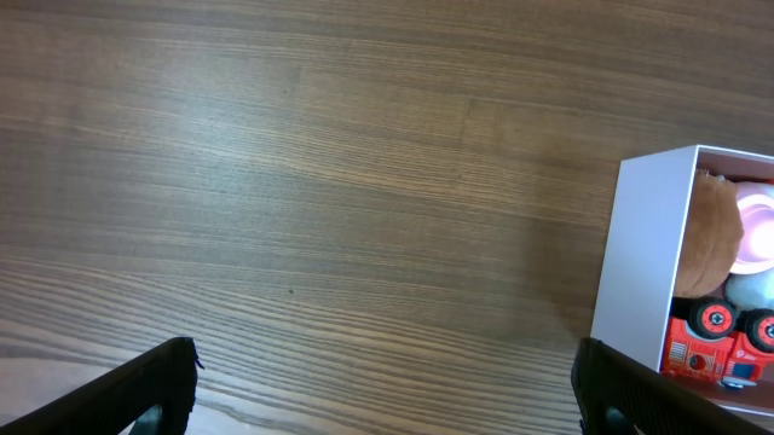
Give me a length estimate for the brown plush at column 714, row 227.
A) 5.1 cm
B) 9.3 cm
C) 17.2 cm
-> B
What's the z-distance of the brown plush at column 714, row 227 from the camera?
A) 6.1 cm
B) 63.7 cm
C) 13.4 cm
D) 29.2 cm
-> D
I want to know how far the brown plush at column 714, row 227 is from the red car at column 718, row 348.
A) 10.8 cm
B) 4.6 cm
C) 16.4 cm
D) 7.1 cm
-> A
